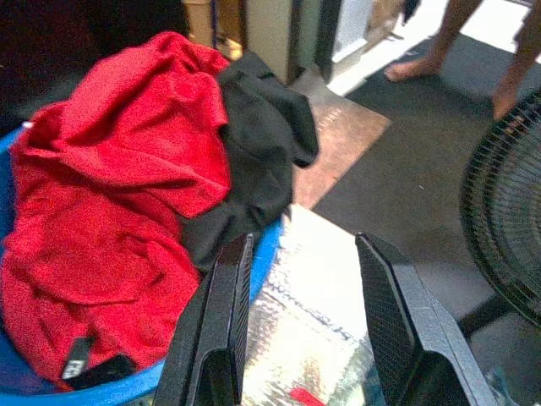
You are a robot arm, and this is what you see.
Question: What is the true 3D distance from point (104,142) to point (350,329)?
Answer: 16.5 inches.

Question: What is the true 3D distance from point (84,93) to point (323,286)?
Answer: 16.9 inches.

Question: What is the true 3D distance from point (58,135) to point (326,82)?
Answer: 38.9 inches.

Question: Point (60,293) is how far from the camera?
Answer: 12.0 inches.

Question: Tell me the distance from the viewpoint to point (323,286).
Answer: 21.9 inches.

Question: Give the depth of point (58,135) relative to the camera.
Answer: 13.1 inches.

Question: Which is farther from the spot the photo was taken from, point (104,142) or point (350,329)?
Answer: Point (350,329).

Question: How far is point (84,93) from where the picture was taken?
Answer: 11.9 inches.

